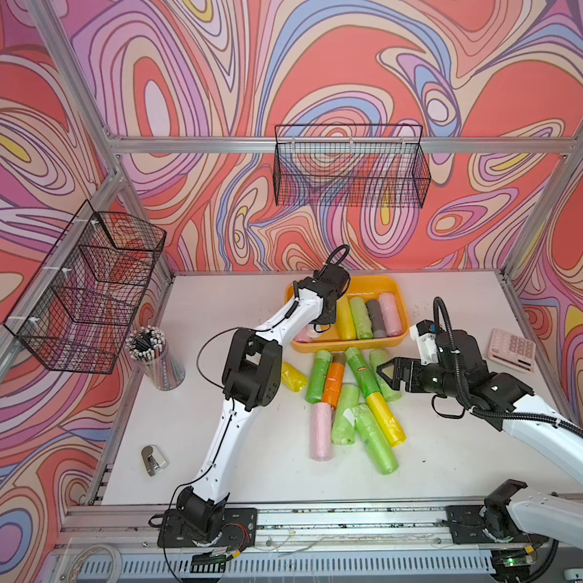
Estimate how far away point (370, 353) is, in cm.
100.1
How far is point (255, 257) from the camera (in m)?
1.21
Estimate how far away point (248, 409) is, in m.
0.64
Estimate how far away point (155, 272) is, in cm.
119.3
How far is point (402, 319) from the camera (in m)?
1.05
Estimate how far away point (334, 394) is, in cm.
90.9
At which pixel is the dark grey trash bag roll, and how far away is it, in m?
(377, 325), 1.041 m
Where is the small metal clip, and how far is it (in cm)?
(150, 455), 82.0 cm
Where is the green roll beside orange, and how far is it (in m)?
(319, 372), 0.949 m
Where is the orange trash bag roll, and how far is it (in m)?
(331, 395), 0.918 m
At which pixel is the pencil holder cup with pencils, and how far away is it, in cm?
(146, 345), 87.2 cm
